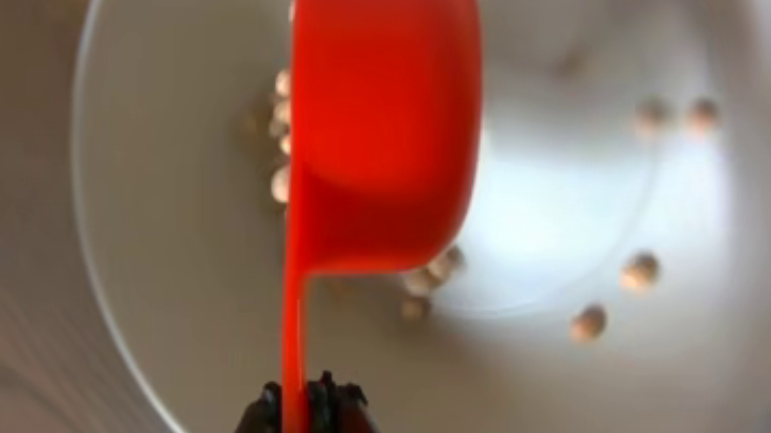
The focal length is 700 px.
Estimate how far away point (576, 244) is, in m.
0.176
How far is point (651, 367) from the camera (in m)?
0.141
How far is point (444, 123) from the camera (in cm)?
9.9
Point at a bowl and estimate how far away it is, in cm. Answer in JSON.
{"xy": [701, 85], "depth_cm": 15.4}
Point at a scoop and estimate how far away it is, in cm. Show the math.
Pixel: (388, 33)
Edge pixels: (292, 184), (470, 191)
Apparent size = sqrt((470 - 292)^2 + (191 - 184)^2) = 178 px
Real size: about 2.7 cm
Depth = focal length * real size / apparent size = 700 * 2.7 / 178 = 10.6 cm
